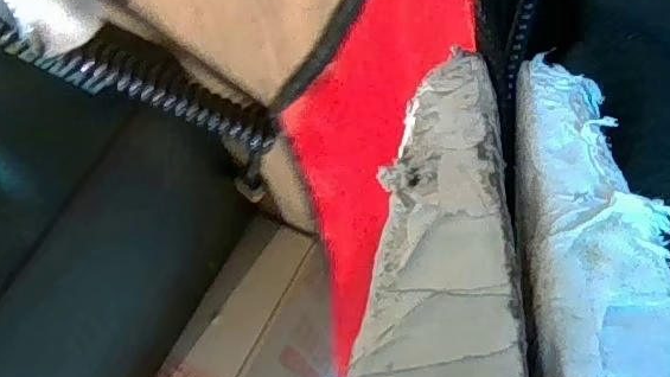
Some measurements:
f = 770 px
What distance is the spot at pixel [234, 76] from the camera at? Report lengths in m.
about 0.431 meters
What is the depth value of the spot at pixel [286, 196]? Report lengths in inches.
about 24.2 inches
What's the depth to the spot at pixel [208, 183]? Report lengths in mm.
about 573 millimeters
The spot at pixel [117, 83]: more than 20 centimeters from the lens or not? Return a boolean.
true
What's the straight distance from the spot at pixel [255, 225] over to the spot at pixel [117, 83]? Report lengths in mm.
about 278 millimeters
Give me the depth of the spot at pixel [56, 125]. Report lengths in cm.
about 44.9 centimeters
